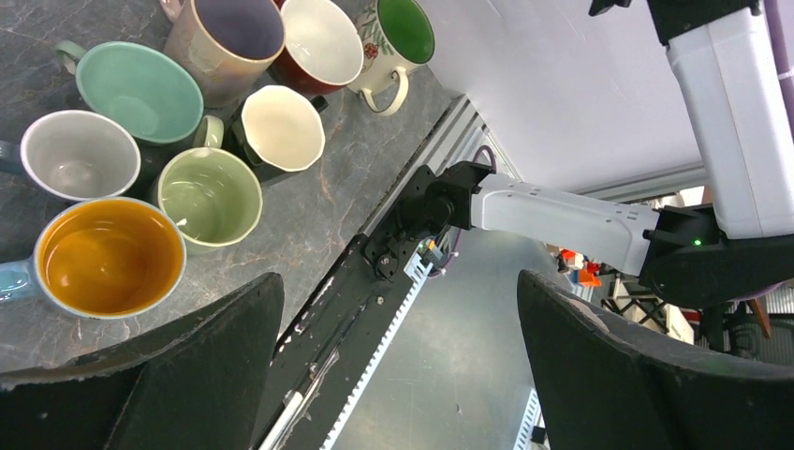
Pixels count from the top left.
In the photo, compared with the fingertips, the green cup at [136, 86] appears higher.
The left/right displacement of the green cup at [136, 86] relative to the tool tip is 25.2 centimetres left.
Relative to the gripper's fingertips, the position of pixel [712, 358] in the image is lower.
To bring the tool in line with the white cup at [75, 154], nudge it left.
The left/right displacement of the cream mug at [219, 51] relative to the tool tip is 15.6 centimetres left.
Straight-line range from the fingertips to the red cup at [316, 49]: 44.6 centimetres.
